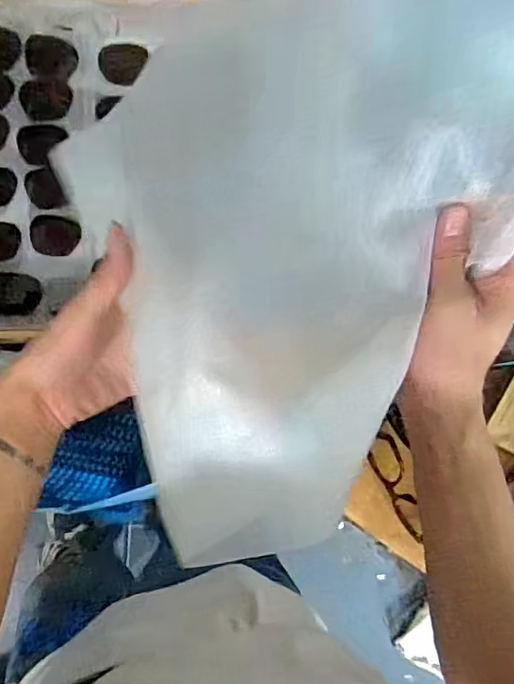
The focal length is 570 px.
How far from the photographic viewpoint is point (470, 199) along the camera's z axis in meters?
0.36

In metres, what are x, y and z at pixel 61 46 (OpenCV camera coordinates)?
(-0.188, -0.266, 0.589)

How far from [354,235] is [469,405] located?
0.403ft

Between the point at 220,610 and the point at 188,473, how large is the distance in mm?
201

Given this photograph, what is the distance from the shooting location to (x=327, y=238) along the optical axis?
0.34 meters

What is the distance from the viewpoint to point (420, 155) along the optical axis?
0.34m

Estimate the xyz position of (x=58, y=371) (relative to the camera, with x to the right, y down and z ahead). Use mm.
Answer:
(-126, 22, 352)

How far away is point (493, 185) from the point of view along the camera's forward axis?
0.36 m

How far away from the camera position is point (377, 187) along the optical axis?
13.34 inches

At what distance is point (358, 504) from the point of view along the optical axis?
2.010 ft

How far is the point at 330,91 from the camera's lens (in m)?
0.31

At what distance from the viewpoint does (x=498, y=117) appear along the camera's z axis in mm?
340

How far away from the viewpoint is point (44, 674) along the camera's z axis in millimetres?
438

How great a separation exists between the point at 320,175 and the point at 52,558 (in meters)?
0.70

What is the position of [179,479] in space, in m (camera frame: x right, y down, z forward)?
(-0.045, 0.080, 0.310)

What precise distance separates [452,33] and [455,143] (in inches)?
2.00

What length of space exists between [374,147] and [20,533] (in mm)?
305
